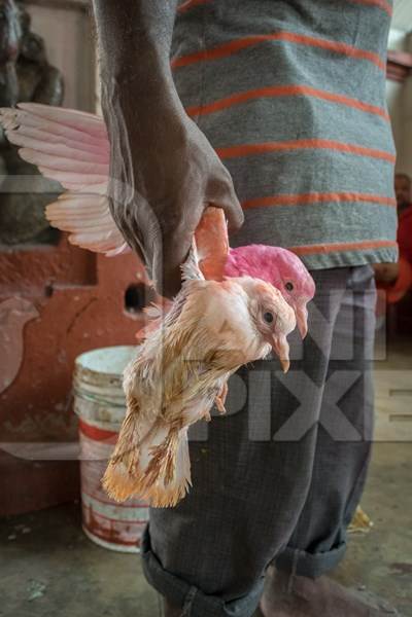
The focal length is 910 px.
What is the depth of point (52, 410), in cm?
213.6
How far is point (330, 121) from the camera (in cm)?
114.3
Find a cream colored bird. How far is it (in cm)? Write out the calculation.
Position in the image: (190, 376)
Opposite edges: (117, 498), (251, 278)
Size in pixels = sqrt((251 - 117)^2 + (498 - 278)^2) = 258 px
Physical size ≈ 25.9 cm
Depth = focal length * physical size / size in pixels = 910 * 25.9 / 258 = 91.4 cm
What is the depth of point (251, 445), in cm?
122.3
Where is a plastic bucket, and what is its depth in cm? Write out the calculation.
Position in the image: (100, 447)
Opposite edges: (96, 351), (112, 548)
Size in pixels = sqrt((112 - 96)^2 + (548 - 351)^2) = 198 px
Physical size ≈ 41.5 cm
Depth = focal length * physical size / size in pixels = 910 * 41.5 / 198 = 190.7 cm
